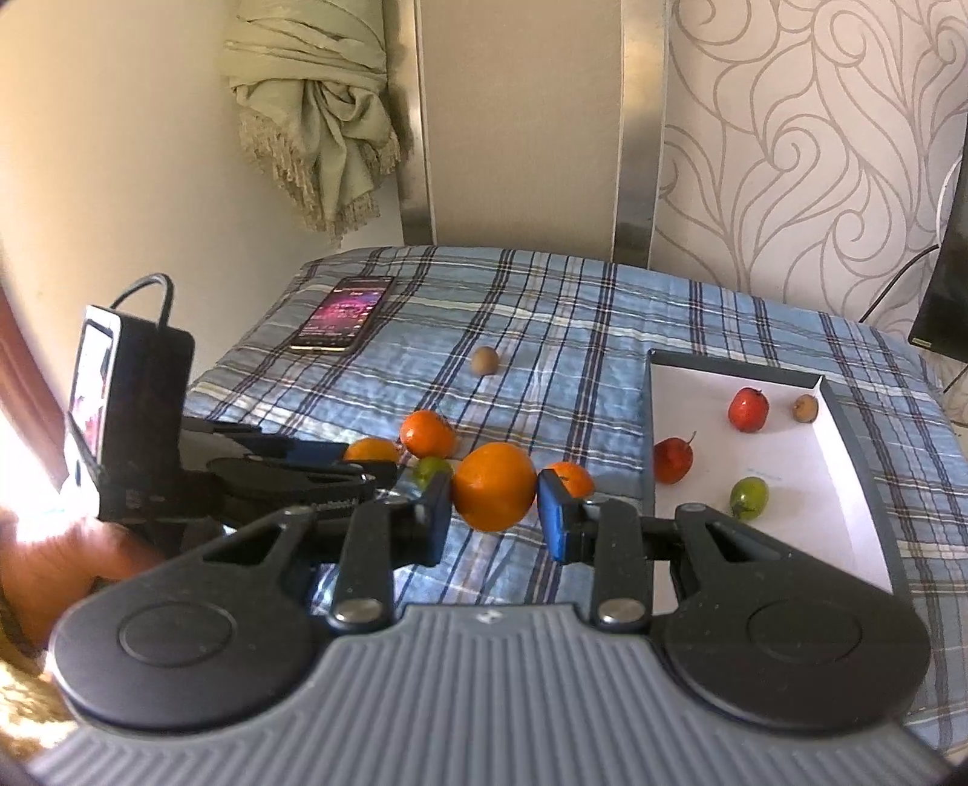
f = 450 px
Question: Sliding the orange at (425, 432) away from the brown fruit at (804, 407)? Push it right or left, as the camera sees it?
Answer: Left.

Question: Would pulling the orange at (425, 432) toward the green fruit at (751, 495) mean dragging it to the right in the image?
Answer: Yes.

